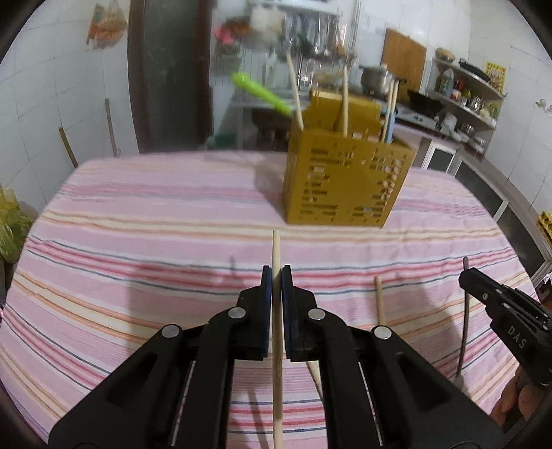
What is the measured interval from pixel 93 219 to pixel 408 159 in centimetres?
45.2

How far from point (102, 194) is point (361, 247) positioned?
419 millimetres

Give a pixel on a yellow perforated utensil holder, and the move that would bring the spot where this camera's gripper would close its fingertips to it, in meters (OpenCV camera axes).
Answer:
[346, 182], offset (0.084, -0.079, 0.111)

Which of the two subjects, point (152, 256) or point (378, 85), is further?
point (378, 85)

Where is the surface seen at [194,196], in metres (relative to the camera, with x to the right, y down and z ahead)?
(-0.122, -0.036, 0.300)

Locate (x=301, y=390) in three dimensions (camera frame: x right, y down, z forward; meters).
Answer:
(0.020, 0.141, 0.134)

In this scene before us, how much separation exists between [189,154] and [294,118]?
0.25m

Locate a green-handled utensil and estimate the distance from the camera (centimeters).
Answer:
(260, 92), 20.9 centimeters

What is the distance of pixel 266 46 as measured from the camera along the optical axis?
1.03 metres

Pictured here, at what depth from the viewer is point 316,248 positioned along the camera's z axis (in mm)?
252

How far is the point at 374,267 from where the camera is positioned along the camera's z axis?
9.25 inches

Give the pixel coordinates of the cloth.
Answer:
[411, 302]

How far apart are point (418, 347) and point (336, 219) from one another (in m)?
0.20

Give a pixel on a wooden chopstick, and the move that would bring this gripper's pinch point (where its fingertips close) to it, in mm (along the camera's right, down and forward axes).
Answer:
[276,255], offset (1, -13, -4)

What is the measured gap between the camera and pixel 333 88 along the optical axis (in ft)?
3.97

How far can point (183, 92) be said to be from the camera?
1.20m

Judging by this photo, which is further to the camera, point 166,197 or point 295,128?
point 166,197

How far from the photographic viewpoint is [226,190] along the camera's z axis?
0.32 metres

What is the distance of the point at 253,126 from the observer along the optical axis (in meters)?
1.03

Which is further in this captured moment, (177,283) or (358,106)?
(358,106)

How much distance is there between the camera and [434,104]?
968 millimetres
